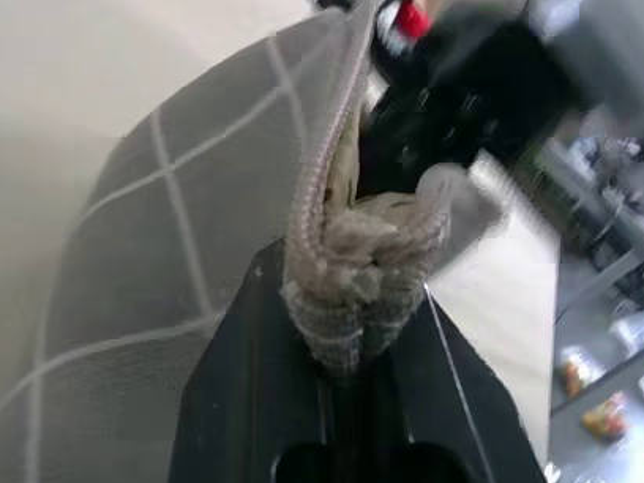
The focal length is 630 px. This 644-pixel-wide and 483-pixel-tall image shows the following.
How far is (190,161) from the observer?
0.486 ft

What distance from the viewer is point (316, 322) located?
6.2cm

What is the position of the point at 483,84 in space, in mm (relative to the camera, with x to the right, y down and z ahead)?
(52, -51, 203)

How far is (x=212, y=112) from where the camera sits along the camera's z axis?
0.157m

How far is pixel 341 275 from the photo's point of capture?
0.061 meters

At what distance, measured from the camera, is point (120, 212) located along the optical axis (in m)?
0.151

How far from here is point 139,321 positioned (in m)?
0.119

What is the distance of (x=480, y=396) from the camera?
0.064 meters

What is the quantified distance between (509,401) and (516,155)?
16.1cm

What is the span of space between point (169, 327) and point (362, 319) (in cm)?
6.1

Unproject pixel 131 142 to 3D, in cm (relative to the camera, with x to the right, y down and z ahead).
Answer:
(-5.4, -2.8, 17.1)

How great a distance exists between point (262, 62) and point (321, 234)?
0.338ft

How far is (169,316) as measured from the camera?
0.383 feet

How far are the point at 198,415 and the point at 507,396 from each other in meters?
0.032

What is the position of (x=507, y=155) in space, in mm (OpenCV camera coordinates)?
(62, -29, 213)

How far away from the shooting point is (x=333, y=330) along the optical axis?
0.062m
